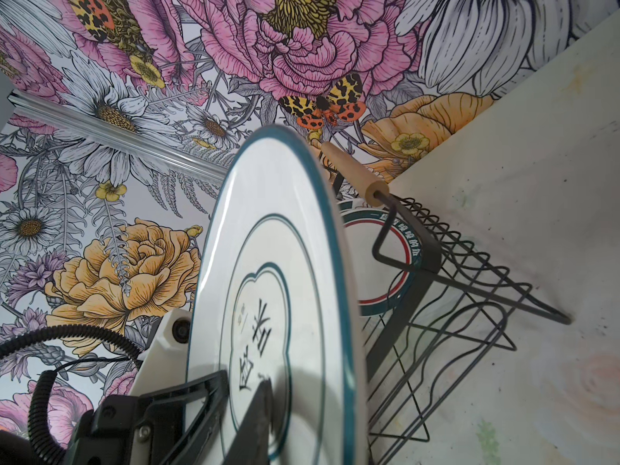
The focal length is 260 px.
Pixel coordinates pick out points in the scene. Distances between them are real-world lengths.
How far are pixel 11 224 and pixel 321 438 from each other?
89.3 centimetres

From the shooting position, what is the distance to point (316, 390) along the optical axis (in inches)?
2.62

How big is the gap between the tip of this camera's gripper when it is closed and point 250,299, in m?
0.048

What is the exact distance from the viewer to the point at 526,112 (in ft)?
1.094

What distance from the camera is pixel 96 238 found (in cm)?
63.0

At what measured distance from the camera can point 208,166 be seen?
2.415 ft

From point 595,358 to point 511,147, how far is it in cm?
23.0

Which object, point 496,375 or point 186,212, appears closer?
point 496,375

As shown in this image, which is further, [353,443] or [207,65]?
[207,65]

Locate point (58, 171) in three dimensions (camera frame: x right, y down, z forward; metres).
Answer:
(-0.650, -0.148, 0.644)

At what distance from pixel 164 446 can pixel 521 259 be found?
0.344m

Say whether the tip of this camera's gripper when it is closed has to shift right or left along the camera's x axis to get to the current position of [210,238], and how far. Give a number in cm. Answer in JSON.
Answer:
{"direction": "left", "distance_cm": 6.4}

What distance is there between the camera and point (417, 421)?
1.085 ft

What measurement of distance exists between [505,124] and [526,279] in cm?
19.9

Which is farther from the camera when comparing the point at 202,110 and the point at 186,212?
the point at 186,212

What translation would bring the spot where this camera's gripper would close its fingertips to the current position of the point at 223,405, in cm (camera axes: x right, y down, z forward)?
(-4.0, 3.2, 4.2)

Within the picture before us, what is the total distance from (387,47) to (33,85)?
81.7cm

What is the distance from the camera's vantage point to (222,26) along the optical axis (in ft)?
1.278

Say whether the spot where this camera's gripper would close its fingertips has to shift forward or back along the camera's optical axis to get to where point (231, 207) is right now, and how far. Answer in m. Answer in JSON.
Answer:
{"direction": "forward", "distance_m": 0.062}

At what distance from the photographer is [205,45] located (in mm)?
423

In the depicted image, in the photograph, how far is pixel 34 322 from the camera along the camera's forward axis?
55.1 cm

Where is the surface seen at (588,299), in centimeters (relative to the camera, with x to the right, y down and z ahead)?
(22.1, 5.0, 21.8)

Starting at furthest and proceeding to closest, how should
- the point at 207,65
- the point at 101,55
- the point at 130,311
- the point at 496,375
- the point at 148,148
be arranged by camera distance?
the point at 148,148
the point at 130,311
the point at 101,55
the point at 207,65
the point at 496,375

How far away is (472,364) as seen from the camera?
0.287 meters

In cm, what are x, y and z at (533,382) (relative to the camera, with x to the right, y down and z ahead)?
(19.4, 12.3, 23.2)

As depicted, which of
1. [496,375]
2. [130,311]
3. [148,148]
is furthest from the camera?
[148,148]

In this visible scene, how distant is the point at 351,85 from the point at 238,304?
0.392 m
